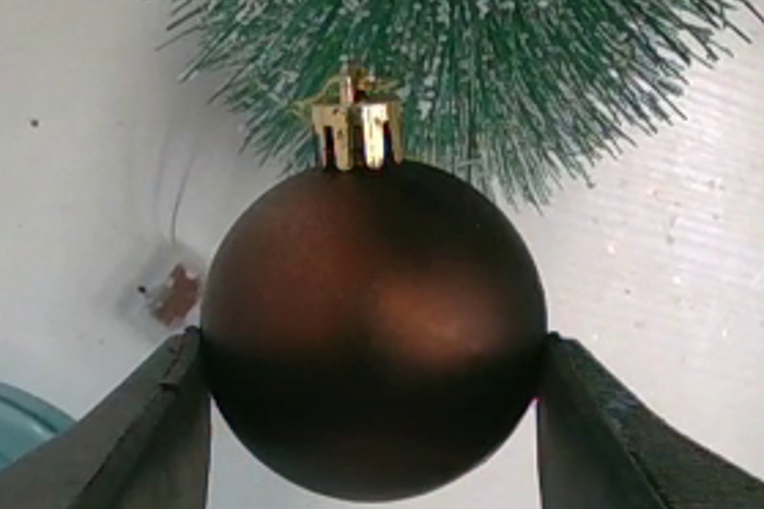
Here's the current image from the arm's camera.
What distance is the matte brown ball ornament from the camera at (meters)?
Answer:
0.129
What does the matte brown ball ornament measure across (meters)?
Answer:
0.045
